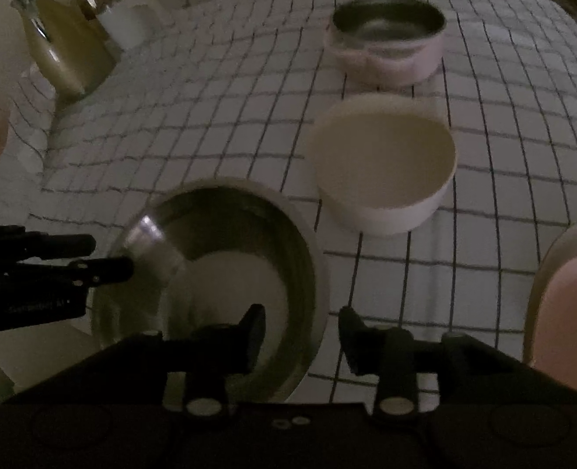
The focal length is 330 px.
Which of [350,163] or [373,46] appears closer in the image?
[350,163]

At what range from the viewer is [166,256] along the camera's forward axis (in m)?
0.215

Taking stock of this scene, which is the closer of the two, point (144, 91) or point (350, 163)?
point (350, 163)

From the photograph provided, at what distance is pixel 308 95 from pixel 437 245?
217 millimetres

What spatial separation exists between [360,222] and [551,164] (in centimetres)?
20.8

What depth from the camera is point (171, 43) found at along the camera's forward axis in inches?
20.09

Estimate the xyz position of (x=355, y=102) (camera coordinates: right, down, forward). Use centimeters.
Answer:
(5.3, -10.6, 24.3)

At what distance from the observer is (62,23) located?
402 millimetres

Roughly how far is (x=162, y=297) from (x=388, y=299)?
160 millimetres

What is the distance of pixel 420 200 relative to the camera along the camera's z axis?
0.194 meters

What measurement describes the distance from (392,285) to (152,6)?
0.654 meters

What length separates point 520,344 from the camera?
0.182 m

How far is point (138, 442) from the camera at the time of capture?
4.2 cm

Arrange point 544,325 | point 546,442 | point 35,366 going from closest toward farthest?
point 546,442, point 544,325, point 35,366

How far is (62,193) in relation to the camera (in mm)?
399

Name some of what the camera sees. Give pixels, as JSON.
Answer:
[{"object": "yellowish glass jug", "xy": [61, 47]}]

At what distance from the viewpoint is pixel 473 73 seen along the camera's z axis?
30.1 cm

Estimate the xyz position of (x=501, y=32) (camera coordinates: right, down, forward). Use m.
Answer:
(0.302, -0.293, 0.325)
